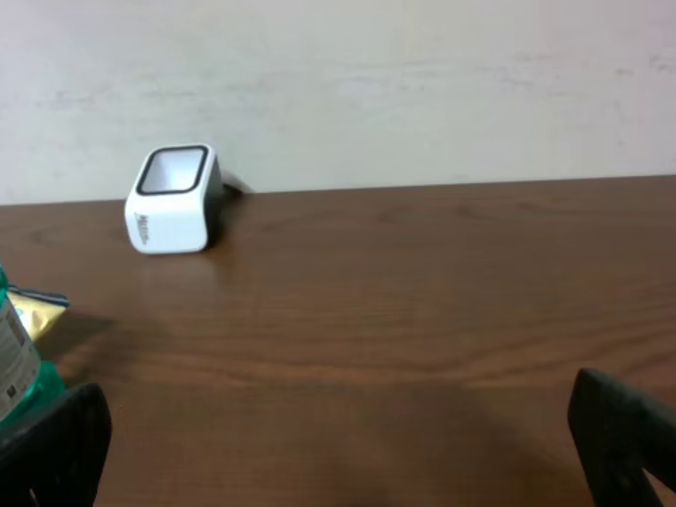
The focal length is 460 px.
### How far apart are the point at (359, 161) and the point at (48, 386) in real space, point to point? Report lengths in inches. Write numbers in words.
sixteen inches

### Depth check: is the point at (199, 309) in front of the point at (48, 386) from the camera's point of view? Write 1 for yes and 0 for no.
0

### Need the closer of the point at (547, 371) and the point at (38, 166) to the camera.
the point at (547, 371)

